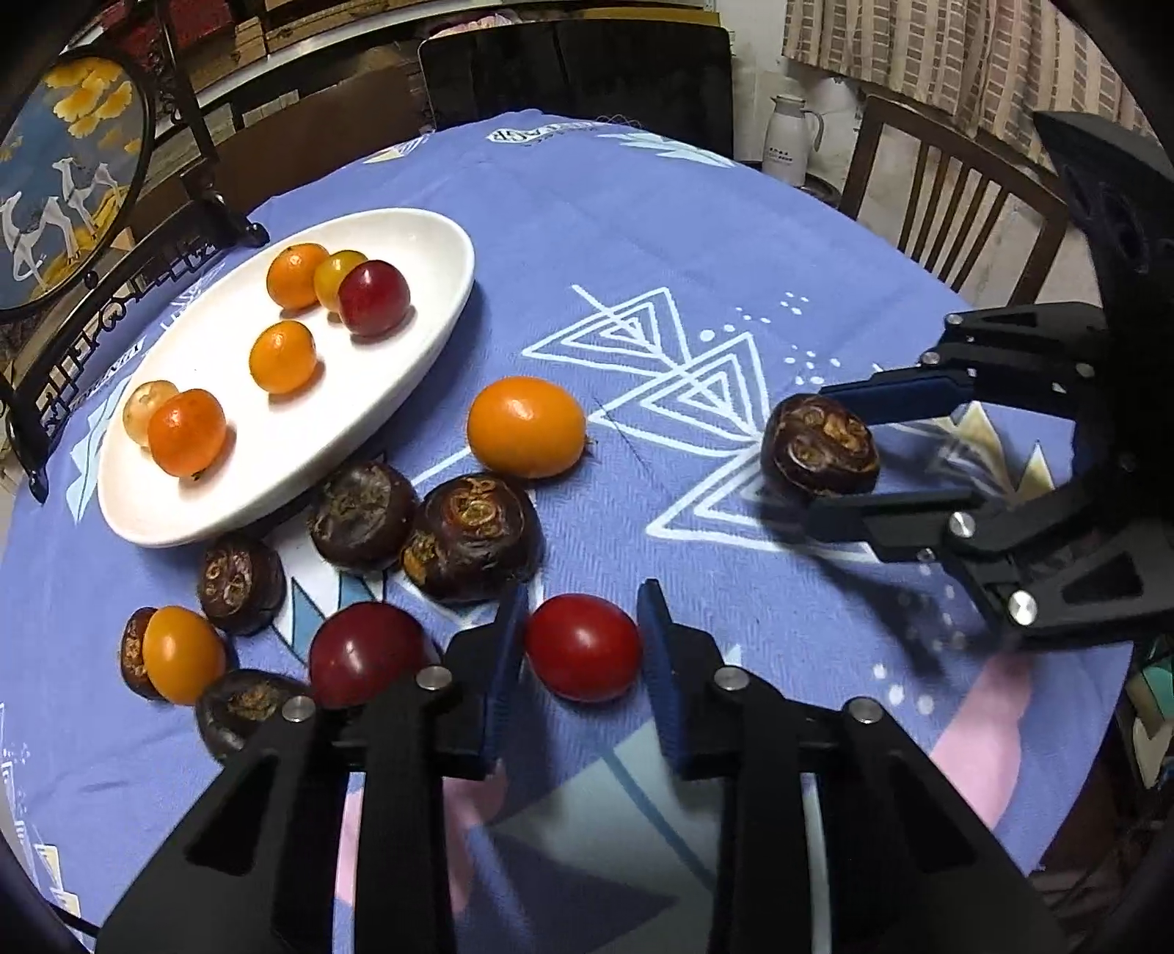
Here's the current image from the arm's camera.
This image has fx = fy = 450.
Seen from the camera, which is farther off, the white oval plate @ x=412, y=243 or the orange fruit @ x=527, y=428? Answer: The white oval plate is further away.
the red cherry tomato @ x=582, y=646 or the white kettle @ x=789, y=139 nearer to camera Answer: Closer: the red cherry tomato
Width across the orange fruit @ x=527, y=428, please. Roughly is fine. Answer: Close to 4 cm.
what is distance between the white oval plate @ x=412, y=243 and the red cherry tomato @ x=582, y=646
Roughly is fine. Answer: About 25 cm.
